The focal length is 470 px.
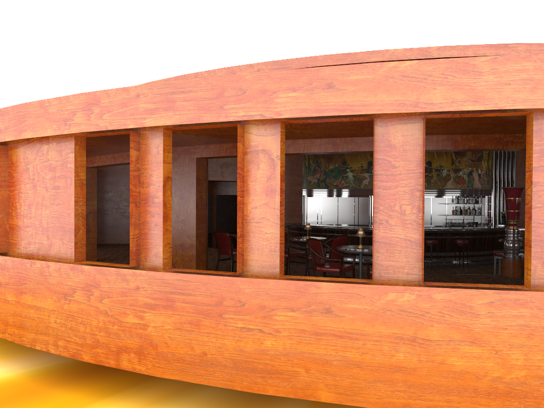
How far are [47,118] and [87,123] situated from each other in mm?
711

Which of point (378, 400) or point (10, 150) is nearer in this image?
point (378, 400)

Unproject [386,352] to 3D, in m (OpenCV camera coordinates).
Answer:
(0.98, 1.21, 4.02)

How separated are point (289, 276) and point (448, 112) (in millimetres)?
2032

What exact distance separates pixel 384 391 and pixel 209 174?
12026mm

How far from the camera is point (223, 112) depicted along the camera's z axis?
4.45 metres

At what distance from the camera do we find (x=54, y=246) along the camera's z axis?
228 inches

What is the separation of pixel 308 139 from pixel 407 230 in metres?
3.09

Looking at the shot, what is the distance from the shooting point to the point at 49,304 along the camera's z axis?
550cm

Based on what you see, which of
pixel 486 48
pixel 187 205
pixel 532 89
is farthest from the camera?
pixel 187 205

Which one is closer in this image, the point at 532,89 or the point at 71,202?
the point at 532,89

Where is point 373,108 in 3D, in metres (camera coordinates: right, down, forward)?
(0.86, -0.87, 4.02)

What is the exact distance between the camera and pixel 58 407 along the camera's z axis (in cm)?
505

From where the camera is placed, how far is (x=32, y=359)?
21.6 ft

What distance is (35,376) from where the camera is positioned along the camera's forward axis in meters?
5.94

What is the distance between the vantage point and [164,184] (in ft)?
15.8

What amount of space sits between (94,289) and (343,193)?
11.8 metres

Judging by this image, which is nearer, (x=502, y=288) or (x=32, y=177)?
(x=502, y=288)

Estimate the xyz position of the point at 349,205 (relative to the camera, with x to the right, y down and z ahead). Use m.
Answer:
(2.68, -0.16, 16.23)

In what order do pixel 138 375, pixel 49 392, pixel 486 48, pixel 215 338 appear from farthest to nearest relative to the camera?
pixel 486 48, pixel 138 375, pixel 49 392, pixel 215 338

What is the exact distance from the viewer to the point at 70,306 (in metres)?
5.30

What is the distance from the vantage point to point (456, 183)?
15.7m

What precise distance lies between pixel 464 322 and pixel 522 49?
14.3 feet
